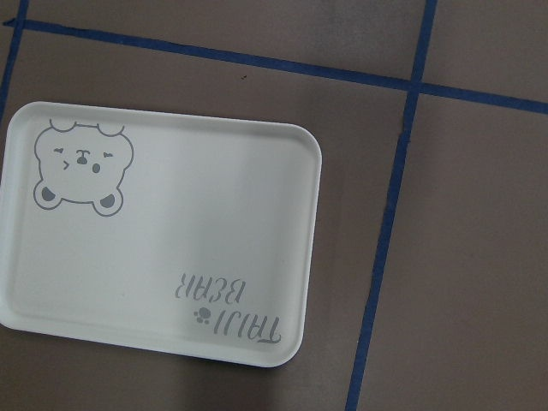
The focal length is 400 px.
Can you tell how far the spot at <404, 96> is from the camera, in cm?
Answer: 36.8cm
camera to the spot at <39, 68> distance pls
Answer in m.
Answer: 0.401m
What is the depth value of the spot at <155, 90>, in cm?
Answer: 38.9cm
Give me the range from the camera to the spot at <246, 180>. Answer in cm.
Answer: 37.6cm
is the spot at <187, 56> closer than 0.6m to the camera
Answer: Yes
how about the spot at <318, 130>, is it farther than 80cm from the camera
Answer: No
